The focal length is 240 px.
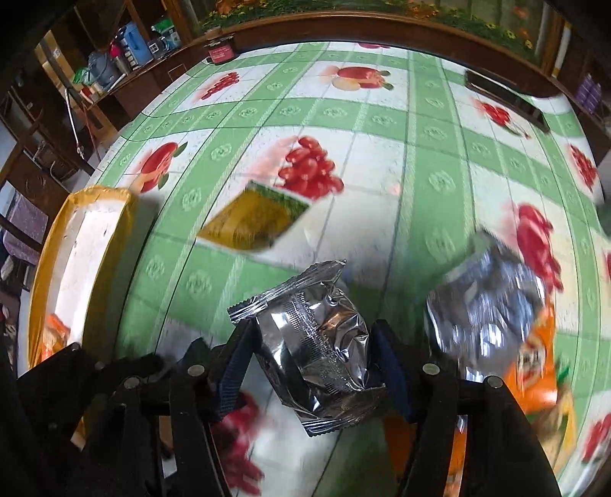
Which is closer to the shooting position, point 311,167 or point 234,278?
point 234,278

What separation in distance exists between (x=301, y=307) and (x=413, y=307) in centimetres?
6.8

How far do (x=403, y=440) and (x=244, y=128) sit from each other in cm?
29.2

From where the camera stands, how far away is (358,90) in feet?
0.700

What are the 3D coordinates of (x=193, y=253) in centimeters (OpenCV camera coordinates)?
(-8.9, -0.7, 16.1)

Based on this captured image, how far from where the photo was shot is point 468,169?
0.520 feet

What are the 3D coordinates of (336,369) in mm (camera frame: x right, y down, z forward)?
(11, 47, 96)

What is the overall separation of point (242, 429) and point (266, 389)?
33mm

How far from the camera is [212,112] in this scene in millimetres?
234

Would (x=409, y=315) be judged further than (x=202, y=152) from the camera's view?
No

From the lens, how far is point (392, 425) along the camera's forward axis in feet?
0.345

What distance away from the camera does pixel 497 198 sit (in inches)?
5.76

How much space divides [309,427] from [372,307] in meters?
0.075

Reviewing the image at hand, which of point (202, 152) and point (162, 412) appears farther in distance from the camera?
point (202, 152)

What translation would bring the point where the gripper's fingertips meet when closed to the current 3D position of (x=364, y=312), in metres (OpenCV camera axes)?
(0.029, -0.008, 0.001)

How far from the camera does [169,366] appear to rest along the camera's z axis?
0.435 ft

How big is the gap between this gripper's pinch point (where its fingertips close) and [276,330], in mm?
29

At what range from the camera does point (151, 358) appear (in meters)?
0.125

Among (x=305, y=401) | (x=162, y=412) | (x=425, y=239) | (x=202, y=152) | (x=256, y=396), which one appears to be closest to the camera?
(x=162, y=412)

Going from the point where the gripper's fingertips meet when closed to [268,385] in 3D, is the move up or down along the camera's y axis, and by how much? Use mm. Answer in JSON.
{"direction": "down", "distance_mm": 35}

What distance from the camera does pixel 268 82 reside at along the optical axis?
0.805 feet

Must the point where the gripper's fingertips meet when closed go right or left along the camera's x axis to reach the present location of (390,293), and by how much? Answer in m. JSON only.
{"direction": "right", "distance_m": 0.045}

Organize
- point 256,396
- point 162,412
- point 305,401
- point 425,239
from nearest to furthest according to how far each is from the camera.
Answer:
1. point 162,412
2. point 305,401
3. point 256,396
4. point 425,239

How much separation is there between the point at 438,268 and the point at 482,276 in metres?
0.034

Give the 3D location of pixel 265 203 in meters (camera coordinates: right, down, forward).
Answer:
(-0.029, -0.038, 0.143)

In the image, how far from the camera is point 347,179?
16.5 centimetres

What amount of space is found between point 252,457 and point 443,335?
13.3 centimetres
